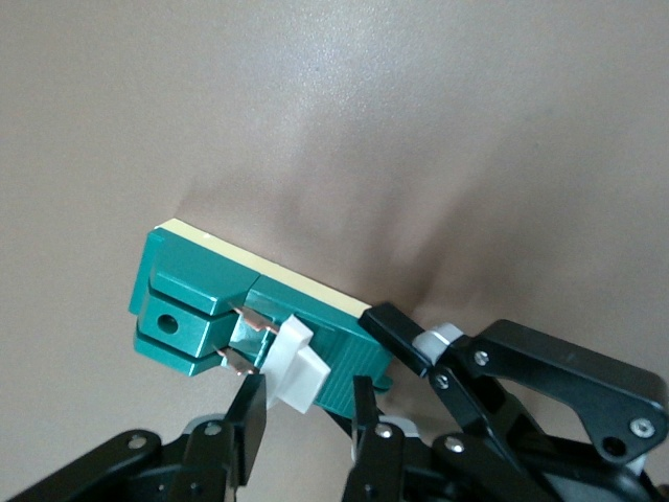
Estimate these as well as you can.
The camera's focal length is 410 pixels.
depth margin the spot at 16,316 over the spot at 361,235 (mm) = 36
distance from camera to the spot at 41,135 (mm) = 190
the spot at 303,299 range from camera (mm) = 176
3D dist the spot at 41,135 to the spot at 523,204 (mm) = 223
